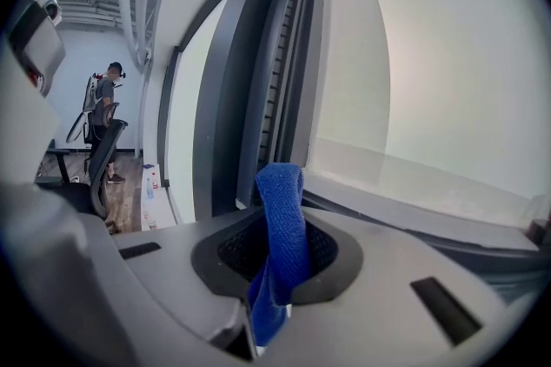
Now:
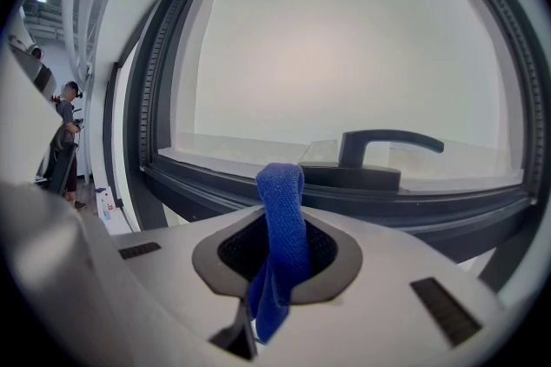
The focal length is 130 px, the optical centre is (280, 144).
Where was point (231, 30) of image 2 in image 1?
out of view
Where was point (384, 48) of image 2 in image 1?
out of view
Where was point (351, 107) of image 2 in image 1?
out of view
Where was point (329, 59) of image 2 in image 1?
out of view
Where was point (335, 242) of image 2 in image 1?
on the gripper
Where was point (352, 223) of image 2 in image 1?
on the gripper
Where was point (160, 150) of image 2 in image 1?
hidden
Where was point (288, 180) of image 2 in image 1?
on the gripper
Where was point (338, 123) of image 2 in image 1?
out of view
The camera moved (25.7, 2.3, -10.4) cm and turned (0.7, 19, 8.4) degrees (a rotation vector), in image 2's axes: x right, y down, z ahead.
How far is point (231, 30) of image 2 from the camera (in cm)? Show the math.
Match in image 1: out of view, so can't triangulate
Depth ≈ 21.3 cm
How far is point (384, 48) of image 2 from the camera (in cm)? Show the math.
Match in image 1: out of view, so can't triangulate
Depth ≈ 12.9 cm
